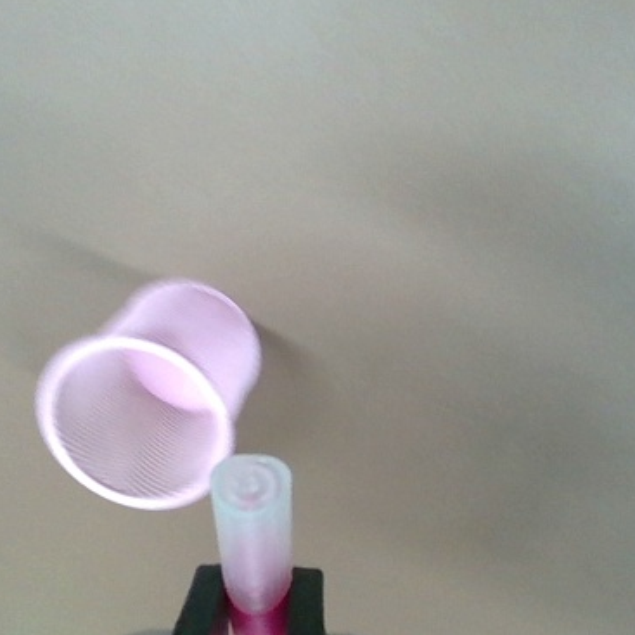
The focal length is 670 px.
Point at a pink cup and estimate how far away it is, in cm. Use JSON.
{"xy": [142, 398], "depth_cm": 39.7}
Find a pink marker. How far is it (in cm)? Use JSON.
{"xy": [250, 495], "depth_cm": 12.8}
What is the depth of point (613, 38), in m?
0.303
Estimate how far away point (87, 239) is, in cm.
37.6
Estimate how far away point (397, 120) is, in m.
0.329
